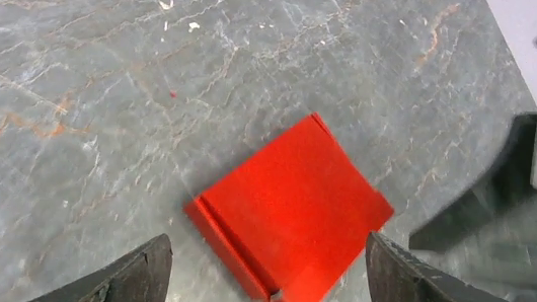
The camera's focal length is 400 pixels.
1. The gripper must shift which way to line up with the red box near (290,218), left or right?
right
2. For this image, determine the depth of the red box near (290,218).
About 26.8cm from the camera.
